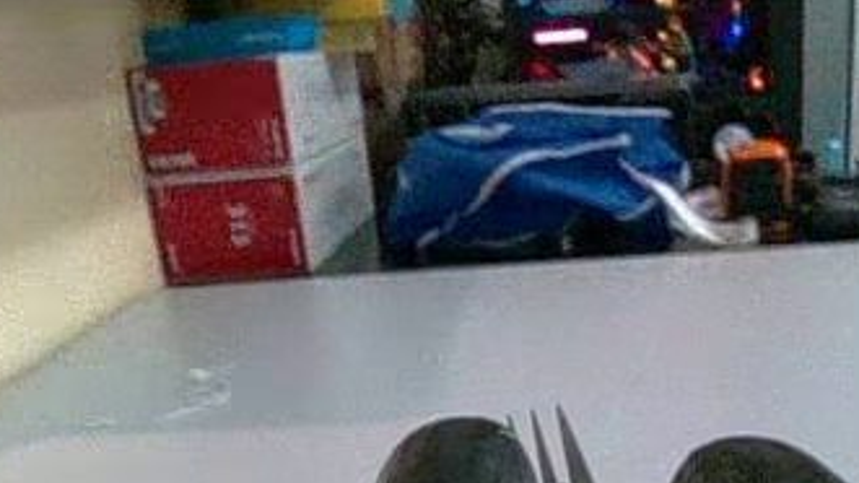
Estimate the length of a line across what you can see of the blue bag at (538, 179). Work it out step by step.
Actual span: about 31.2 cm
Edge pixels: (398, 186), (686, 173)
Span in the image = sqrt((686 - 398)^2 + (186 - 173)^2) = 288 px
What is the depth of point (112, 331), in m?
0.87
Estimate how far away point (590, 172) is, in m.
0.99
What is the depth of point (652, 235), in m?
1.01
